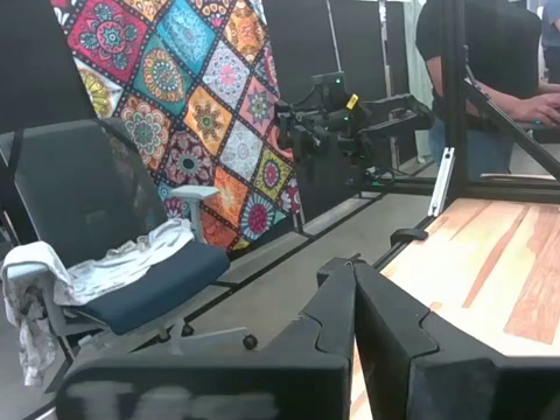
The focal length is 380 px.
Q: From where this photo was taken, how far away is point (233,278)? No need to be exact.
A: About 2.3 meters
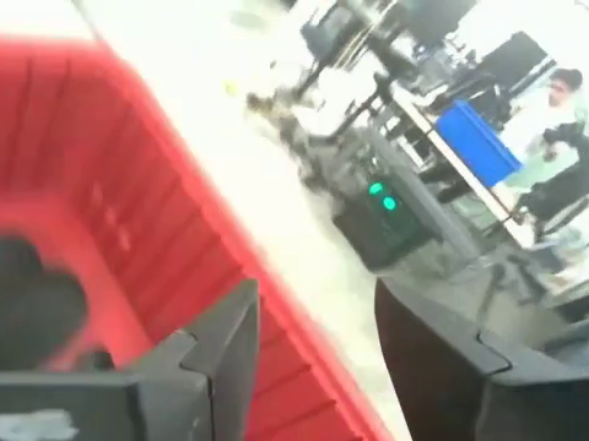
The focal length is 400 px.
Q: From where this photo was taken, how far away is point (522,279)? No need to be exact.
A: About 3.7 meters
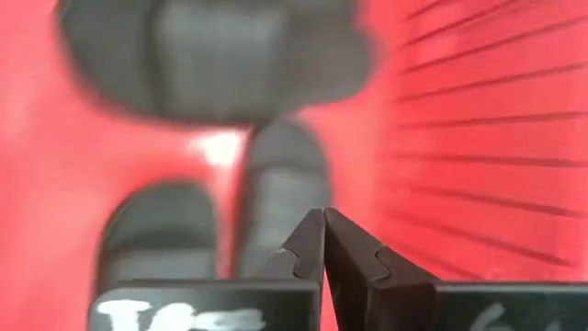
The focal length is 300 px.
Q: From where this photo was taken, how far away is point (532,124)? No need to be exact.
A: About 0.2 meters
